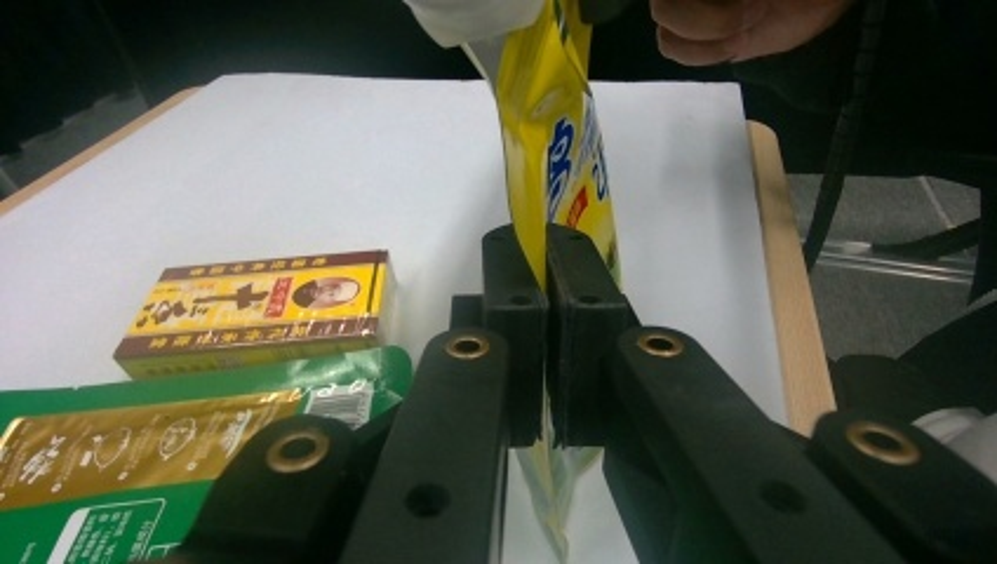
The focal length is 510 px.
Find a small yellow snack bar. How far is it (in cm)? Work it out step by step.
Pixel: (255, 311)
Edges: (132, 325), (389, 297)
Size in pixels = sqrt((389 - 132)**2 + (325 - 297)**2) = 259 px
Actual size ~ 12.3 cm
Distance = focal length * actual size / size in pixels = 510 * 12.3 / 259 = 24.2 cm
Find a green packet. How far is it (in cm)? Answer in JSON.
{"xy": [116, 450], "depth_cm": 20.8}
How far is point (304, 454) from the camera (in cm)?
5.9
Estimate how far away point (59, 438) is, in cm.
21.8
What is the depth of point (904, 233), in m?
1.26
